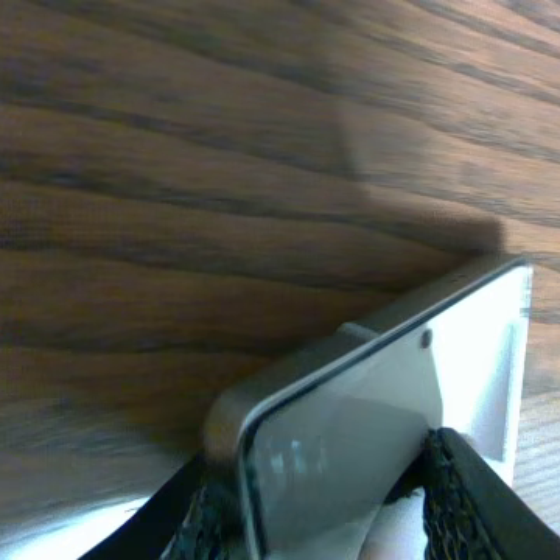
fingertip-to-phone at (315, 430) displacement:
left: 0mm, up: 20mm, back: 14mm
